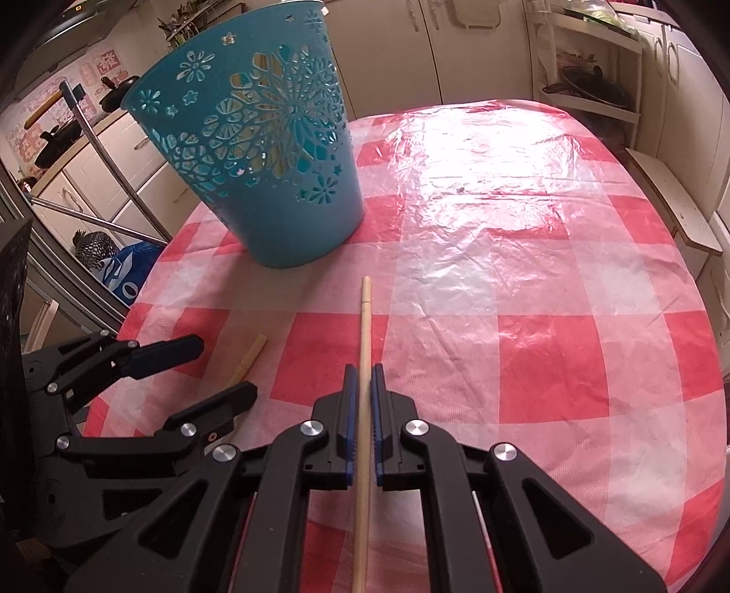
Taking 4 cm as the threshold, is point (247, 466) beyond it from the camera? (Y/N)
Y

From where the camera sits, does point (358, 279) lie nearer than point (529, 157)? (Y/N)
Y

How far is point (388, 143) from where the picture was taken?
roughly 26.4 cm

Tell me the distance from the camera to point (331, 255).
roughly 18.6 cm

